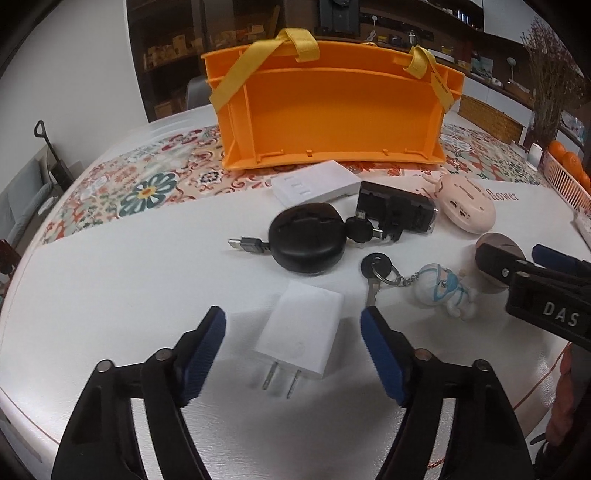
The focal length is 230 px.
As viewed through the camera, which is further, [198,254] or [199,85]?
[199,85]

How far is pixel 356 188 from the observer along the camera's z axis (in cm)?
20.8

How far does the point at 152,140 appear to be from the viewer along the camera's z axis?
0.419 meters

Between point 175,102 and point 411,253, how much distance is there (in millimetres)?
1473

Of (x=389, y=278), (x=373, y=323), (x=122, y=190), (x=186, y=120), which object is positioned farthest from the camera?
(x=186, y=120)

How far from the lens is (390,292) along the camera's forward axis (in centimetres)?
14.3

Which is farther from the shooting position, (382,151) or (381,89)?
(382,151)

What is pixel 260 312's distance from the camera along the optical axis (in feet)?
0.457

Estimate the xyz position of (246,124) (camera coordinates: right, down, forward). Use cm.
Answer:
(-4.8, -13.0, 20.4)

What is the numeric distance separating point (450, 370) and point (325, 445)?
0.241ft

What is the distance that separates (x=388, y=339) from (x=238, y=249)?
0.129m

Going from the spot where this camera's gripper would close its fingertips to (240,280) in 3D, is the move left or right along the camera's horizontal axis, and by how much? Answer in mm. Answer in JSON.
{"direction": "left", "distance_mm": 37}

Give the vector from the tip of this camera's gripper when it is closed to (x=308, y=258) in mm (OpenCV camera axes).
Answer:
(10, -30, 10)

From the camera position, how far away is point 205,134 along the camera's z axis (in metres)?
0.380

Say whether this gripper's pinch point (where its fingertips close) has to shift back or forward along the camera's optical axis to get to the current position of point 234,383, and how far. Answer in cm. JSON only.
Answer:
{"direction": "back", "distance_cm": 2.1}

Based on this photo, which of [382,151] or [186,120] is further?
[186,120]

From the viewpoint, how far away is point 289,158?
0.780ft

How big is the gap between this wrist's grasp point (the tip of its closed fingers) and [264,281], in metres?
0.034

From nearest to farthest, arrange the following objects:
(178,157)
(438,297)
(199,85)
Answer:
(438,297), (178,157), (199,85)

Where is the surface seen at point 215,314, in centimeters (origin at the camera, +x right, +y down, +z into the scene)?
(-3.7, 3.0, 10.2)

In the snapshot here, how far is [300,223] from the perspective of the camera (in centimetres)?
15.5

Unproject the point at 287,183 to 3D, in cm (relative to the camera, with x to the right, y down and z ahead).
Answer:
(-0.5, -6.3, 20.4)

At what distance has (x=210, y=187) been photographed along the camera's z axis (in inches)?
9.38

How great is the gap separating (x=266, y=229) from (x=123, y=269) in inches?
5.52

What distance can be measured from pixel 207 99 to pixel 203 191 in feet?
1.995

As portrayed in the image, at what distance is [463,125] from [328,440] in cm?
80.4

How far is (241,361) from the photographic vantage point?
0.389 feet
